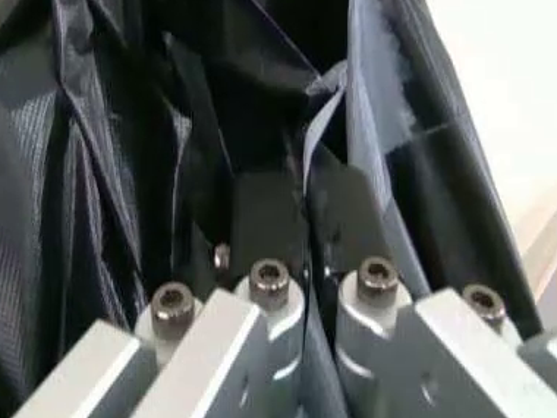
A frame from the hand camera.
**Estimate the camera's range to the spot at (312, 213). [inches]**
Measured from the camera, the spot at (312, 213) is 4.5 in away.

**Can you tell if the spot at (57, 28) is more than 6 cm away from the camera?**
Yes

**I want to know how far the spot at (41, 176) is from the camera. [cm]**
Relative to the camera, the spot at (41, 176) sits at a depth of 12.6 cm.

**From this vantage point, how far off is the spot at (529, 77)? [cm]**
The spot at (529, 77) appears at a camera distance of 47.7 cm.

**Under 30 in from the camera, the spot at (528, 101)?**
Yes

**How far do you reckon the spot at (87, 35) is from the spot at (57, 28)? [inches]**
The 3D distance between the spot at (87, 35) and the spot at (57, 28) comes to 0.3 in.

